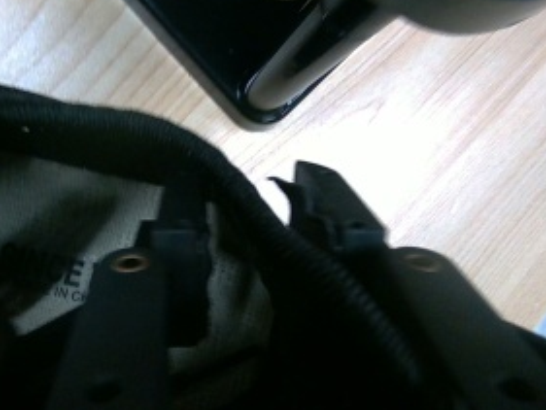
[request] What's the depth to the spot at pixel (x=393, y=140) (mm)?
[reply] 186 millimetres.
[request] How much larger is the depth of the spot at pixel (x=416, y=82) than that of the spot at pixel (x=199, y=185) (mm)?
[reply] 88 millimetres.
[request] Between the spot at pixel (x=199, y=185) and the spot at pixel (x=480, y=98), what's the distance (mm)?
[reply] 154 millimetres.
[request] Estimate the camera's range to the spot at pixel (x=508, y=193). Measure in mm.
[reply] 204 millimetres.
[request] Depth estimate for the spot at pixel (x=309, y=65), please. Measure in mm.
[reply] 113 millimetres.
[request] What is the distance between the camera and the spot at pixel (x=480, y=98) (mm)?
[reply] 201 millimetres.
